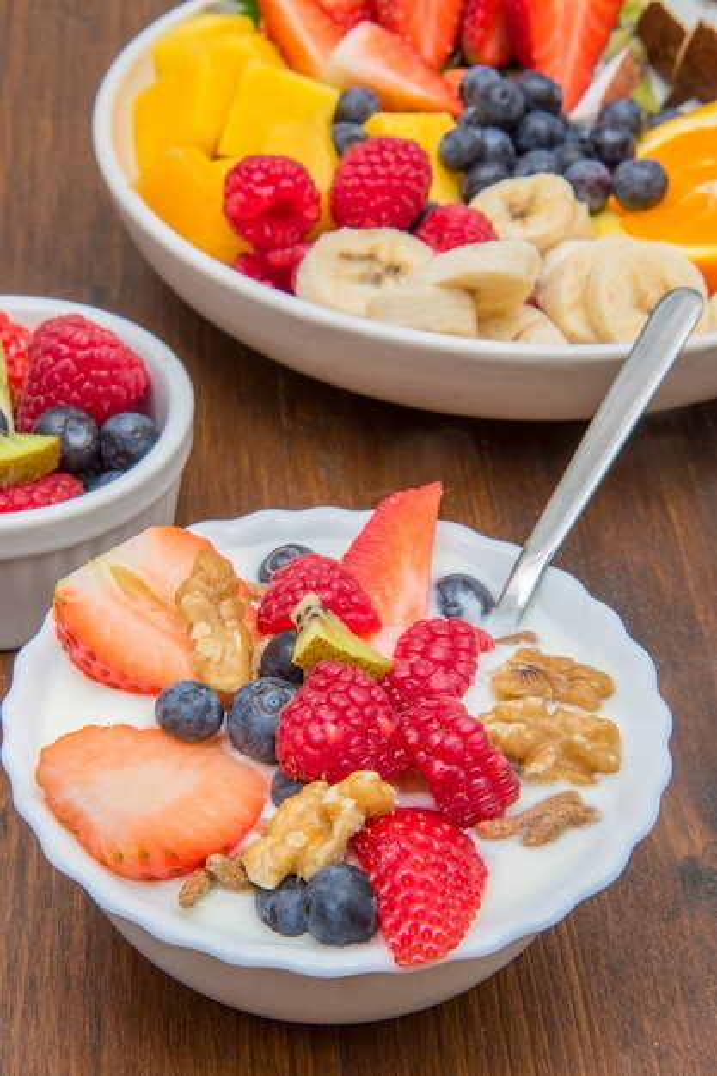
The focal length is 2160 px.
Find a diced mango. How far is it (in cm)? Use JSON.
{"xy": [270, 107], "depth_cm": 54.7}
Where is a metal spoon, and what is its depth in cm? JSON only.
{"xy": [600, 446], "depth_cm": 43.8}
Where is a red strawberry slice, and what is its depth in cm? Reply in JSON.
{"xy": [148, 798], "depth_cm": 36.4}
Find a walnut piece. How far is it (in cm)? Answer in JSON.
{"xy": [315, 827], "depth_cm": 35.4}
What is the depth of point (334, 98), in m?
0.557
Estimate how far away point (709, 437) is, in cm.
52.0
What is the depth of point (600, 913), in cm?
40.3
